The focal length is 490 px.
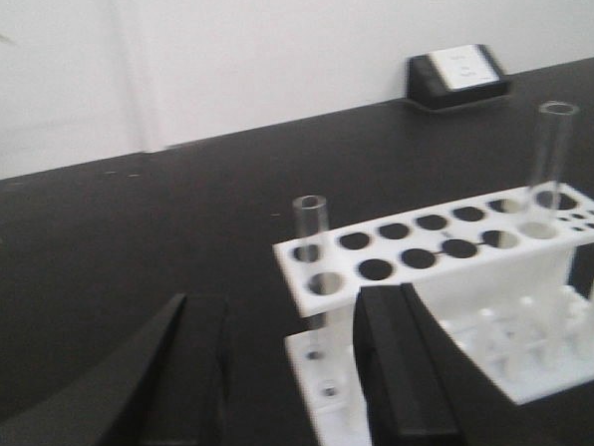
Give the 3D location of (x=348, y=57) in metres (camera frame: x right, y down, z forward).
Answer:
(0.084, -0.271, 0.793)

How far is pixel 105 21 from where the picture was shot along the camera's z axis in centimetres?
65.0

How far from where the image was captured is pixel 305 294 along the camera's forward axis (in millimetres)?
293

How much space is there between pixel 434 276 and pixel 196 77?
0.55 m

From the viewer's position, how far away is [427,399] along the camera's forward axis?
0.268 feet

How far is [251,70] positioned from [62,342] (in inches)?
19.42

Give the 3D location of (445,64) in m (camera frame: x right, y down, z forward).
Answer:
(0.245, -0.263, 0.809)

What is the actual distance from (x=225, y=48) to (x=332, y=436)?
58.0 cm

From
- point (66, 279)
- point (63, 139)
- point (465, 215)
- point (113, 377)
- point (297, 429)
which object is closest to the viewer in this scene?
point (113, 377)

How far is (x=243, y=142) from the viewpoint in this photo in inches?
29.50

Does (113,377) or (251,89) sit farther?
(251,89)

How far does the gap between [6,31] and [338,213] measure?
1.595 feet

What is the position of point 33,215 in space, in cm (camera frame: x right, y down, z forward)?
(-32.4, -1.0, 60.4)

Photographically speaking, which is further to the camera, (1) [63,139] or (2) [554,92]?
(2) [554,92]

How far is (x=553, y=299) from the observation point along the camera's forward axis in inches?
13.54

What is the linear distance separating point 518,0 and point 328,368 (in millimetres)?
783

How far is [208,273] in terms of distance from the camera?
1.546 feet

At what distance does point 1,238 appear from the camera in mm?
563

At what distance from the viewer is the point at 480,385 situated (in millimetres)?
85

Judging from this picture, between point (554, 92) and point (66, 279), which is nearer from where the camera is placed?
point (66, 279)

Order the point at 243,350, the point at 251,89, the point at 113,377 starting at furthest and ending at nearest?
1. the point at 251,89
2. the point at 243,350
3. the point at 113,377

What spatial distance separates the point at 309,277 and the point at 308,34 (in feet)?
1.82

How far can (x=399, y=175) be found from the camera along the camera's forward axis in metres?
0.61
